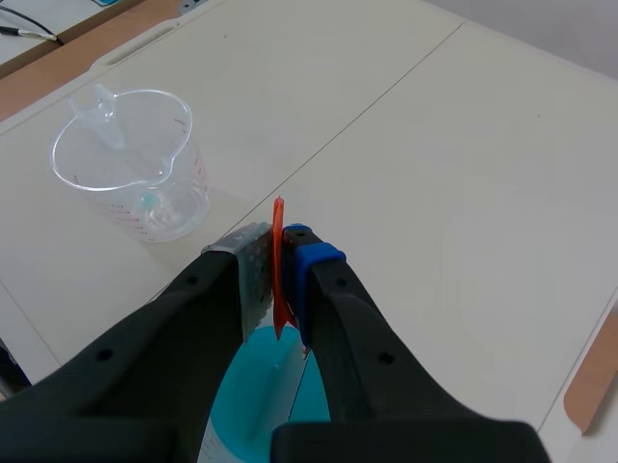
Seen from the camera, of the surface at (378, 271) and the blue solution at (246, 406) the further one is the surface at (378, 271).
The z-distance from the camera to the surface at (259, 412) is 233 mm.
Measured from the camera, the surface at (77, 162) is 260 mm away.
